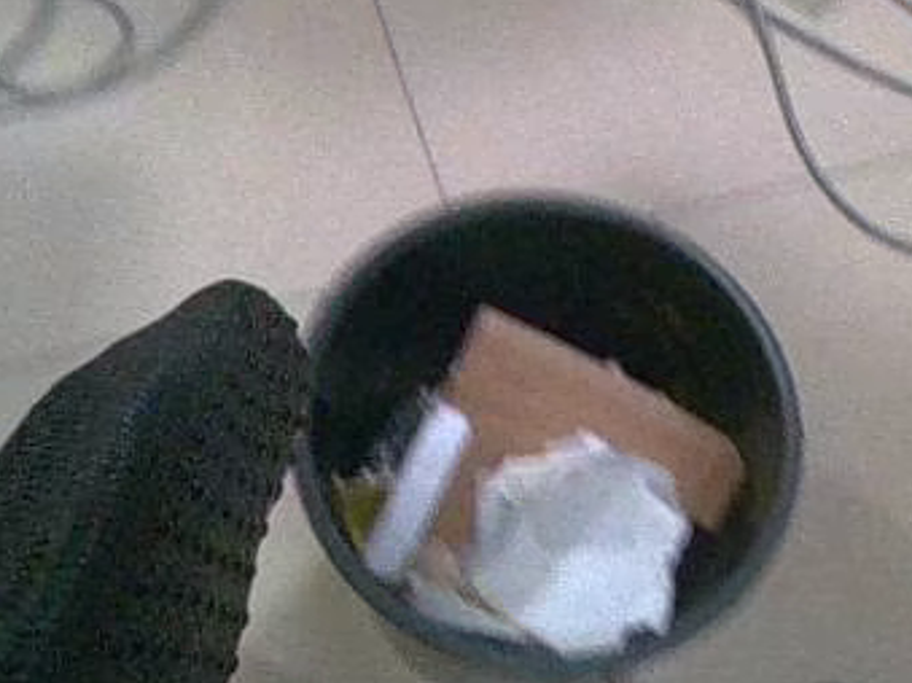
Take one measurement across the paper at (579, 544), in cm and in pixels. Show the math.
True size ≈ 10.7 cm
Edge pixels: (477, 522), (674, 565)
Size in pixels = √((674 - 477)² + (565 - 522)²) = 202 px
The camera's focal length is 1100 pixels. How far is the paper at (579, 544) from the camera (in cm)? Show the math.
Distance = focal length × true size / size in pixels = 1100 × 10.7 / 202 = 58.3 cm
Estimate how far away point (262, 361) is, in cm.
9.4
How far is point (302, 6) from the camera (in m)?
0.955
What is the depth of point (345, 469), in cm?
62.4
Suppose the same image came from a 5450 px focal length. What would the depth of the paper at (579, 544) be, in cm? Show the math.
Distance = focal length × true size / size in pixels = 5450 × 10.7 / 202 = 288.7 cm
